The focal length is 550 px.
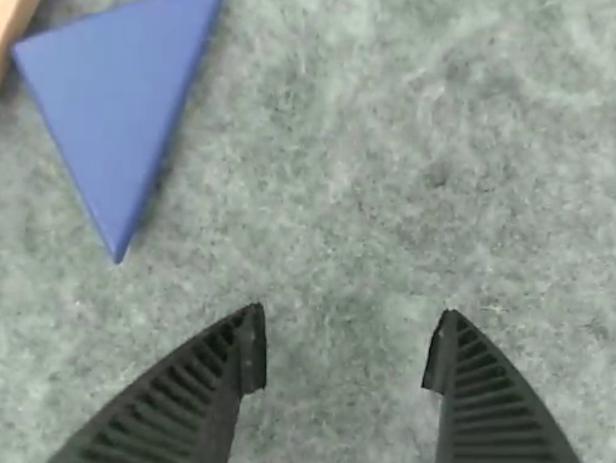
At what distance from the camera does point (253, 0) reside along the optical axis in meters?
0.130

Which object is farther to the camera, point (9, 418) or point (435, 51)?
point (435, 51)

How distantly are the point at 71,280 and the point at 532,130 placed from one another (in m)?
0.121

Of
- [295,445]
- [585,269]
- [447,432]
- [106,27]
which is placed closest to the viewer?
[447,432]

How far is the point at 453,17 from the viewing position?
0.142m

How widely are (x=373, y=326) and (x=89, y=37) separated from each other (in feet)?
0.302

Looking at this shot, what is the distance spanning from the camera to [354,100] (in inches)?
5.34

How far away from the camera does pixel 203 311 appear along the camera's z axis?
5.03 inches

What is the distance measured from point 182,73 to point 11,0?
0.114 ft

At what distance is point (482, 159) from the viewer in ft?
0.475

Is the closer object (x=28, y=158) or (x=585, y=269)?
(x=28, y=158)

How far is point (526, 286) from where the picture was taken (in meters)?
0.149

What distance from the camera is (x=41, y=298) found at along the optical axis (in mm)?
119

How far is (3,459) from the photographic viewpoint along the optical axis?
0.117 meters

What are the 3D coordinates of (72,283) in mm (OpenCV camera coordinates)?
(-52, 11, 120)

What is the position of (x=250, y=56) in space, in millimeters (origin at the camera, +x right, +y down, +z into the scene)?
(-13, -41, 130)

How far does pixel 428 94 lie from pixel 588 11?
5.3 cm

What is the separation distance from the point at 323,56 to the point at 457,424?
0.087 metres

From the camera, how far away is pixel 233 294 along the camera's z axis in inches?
5.10

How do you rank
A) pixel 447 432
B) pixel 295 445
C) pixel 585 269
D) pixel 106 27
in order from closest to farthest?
pixel 447 432, pixel 106 27, pixel 295 445, pixel 585 269

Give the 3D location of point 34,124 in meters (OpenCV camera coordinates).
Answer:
(-0.059, -0.023, 0.118)

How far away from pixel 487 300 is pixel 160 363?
8.7 cm
